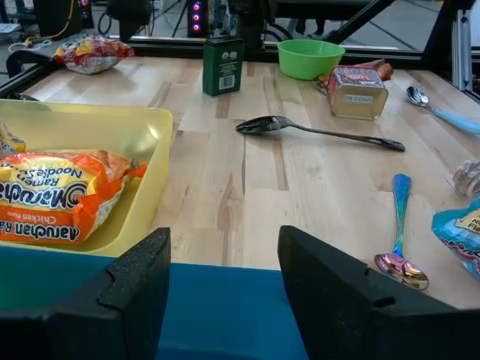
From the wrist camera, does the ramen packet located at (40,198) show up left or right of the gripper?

Left

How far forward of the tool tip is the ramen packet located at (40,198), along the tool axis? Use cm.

11.9 centimetres

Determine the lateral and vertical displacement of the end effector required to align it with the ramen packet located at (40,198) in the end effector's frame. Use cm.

Left 12.3 centimetres, down 3.5 centimetres

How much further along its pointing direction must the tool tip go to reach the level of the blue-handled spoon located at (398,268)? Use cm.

10.4 centimetres

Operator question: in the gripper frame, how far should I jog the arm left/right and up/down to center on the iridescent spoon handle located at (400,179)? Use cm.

Right 20.3 centimetres, down 5.5 centimetres

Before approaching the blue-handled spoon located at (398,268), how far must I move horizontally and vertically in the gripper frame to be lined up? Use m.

Right 0.138 metres, down 0.084 metres

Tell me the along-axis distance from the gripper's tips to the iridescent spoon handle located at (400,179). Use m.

0.221 metres

